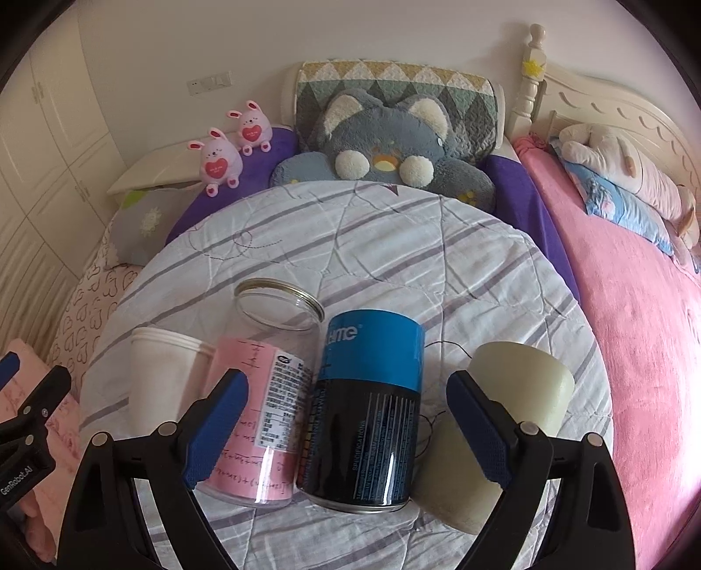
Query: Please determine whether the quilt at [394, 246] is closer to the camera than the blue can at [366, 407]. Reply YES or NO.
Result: NO
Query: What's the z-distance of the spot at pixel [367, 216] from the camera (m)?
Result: 0.282 m
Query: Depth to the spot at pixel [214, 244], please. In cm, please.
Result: 27.2 cm
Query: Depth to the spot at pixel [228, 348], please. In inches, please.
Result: 5.5 in
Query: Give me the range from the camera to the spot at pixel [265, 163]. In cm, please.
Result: 66.0 cm
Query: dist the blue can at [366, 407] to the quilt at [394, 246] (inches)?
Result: 6.8 in
